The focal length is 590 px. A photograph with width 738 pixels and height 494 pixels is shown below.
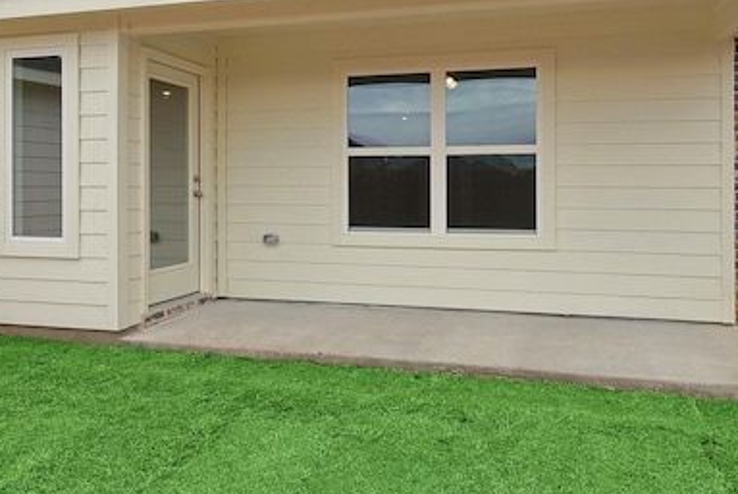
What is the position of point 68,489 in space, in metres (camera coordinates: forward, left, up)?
(2.55, 1.17, -0.94)

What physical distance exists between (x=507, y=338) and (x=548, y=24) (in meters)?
2.62

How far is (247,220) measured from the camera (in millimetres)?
5826

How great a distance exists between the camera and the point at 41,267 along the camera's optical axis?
490 centimetres

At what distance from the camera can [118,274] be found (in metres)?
4.68

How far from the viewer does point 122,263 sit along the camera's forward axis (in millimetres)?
4693

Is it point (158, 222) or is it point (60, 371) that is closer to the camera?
point (60, 371)

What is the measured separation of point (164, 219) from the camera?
538cm

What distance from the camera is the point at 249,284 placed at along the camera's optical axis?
19.3ft

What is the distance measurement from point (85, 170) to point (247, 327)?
1709 mm

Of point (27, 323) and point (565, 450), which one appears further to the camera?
point (27, 323)

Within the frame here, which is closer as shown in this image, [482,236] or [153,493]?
[153,493]

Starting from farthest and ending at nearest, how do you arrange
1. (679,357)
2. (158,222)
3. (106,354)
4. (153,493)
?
(158,222) → (106,354) → (679,357) → (153,493)

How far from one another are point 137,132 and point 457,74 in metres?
2.68

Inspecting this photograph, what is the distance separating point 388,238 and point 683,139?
262cm

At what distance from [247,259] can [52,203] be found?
172 centimetres

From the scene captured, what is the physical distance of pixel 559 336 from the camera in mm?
4325

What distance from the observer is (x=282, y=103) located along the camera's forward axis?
18.4ft

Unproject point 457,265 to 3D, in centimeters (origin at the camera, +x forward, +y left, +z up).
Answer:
(523, -79, -15)

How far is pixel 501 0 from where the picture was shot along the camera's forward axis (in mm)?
3649

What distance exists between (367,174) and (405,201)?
45 centimetres

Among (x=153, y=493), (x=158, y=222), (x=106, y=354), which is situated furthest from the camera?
(x=158, y=222)

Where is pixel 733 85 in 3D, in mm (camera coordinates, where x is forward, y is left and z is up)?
(4388, -2896, 1276)
